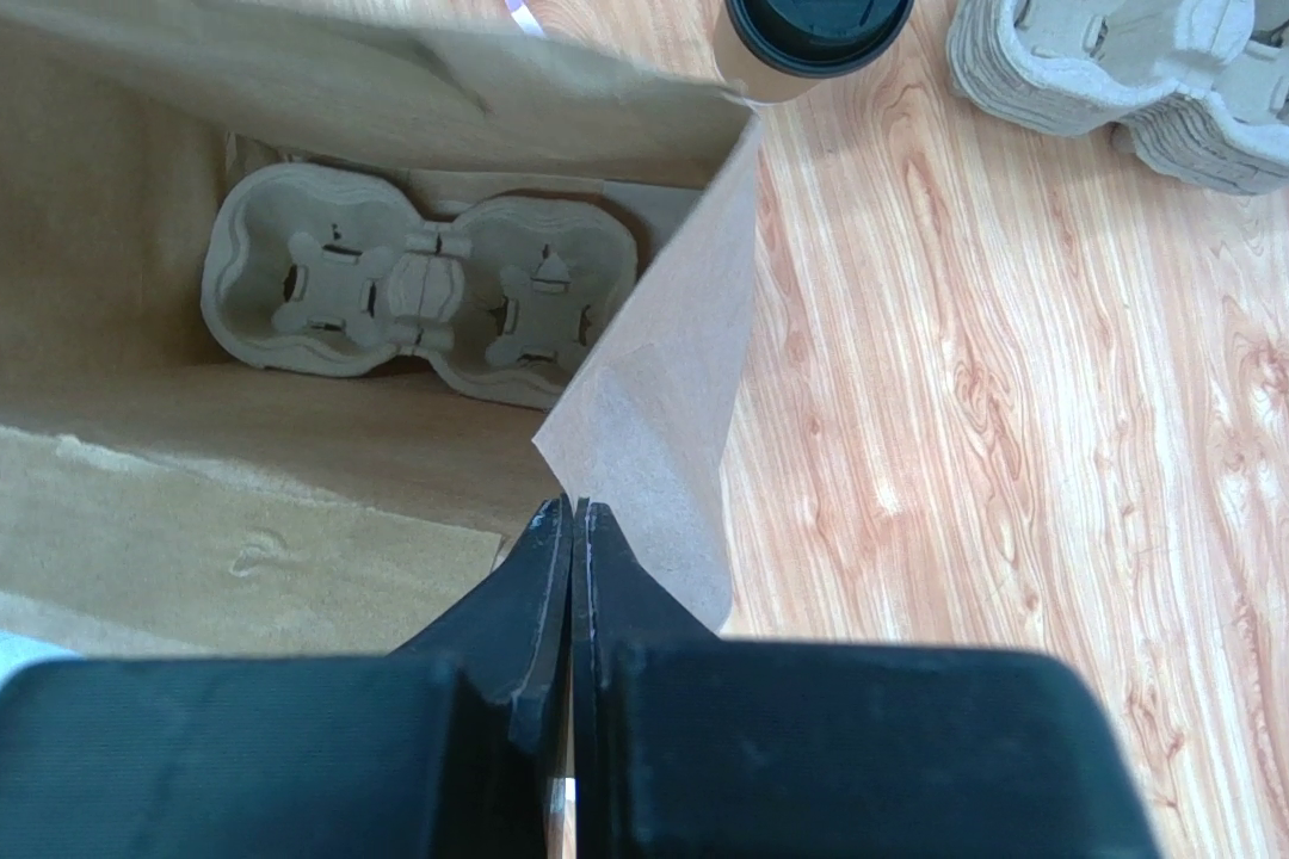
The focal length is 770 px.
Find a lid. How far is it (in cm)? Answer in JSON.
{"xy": [816, 37], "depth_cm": 34.9}
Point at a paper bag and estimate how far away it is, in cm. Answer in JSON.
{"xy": [48, 129], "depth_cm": 29.2}
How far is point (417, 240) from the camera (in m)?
0.405
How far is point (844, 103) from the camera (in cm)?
45.5
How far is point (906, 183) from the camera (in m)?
0.461
